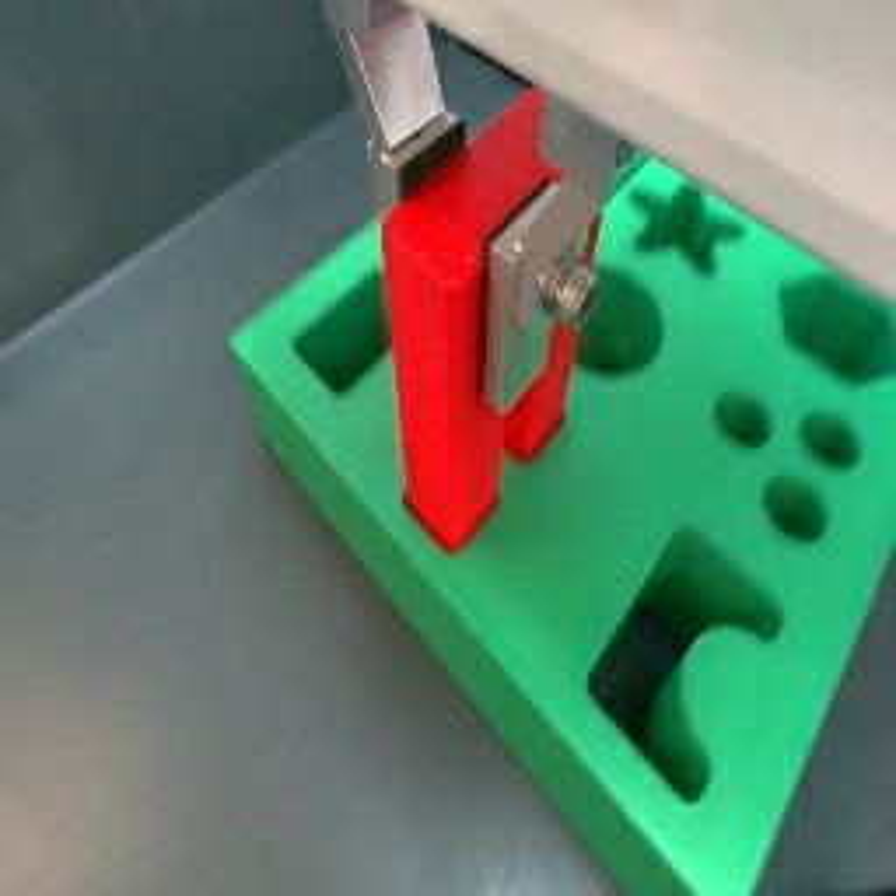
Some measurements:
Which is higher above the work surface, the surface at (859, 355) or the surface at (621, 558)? The surface at (621, 558).
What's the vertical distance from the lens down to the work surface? 21.3 centimeters.
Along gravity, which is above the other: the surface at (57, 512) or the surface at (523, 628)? The surface at (523, 628).
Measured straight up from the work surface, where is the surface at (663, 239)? 3.1 centimeters.
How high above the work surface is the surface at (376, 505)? 4.9 centimeters.
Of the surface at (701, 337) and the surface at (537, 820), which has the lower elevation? The surface at (537, 820).
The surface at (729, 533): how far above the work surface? 4.8 centimeters.
